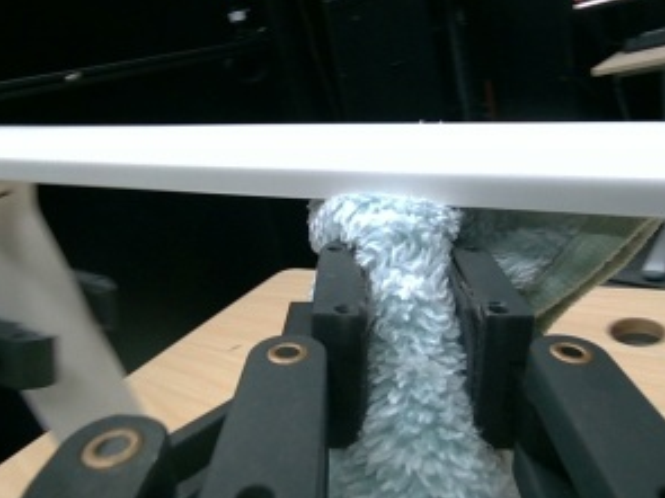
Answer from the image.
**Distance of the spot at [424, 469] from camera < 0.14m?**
Yes

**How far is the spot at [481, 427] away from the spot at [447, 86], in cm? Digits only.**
227.6

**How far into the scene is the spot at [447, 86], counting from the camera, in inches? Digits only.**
85.4

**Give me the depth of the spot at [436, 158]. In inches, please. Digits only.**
3.7

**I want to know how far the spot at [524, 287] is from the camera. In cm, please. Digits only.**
11.1

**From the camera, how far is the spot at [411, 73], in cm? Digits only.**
172.9

